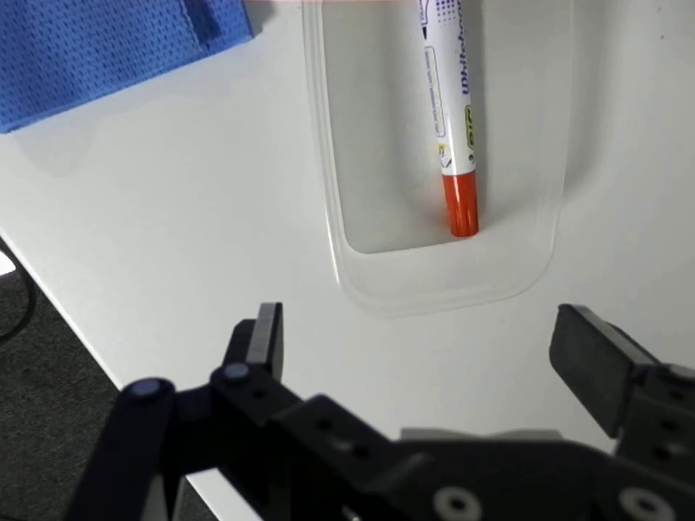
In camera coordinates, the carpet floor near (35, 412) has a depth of 131.5 centimeters.
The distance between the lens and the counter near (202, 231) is 28.5 centimeters.
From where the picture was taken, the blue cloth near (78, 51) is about 23.9 centimeters away.
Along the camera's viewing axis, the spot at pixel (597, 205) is 31.9 centimeters out.
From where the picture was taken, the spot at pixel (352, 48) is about 26.6 centimeters away.
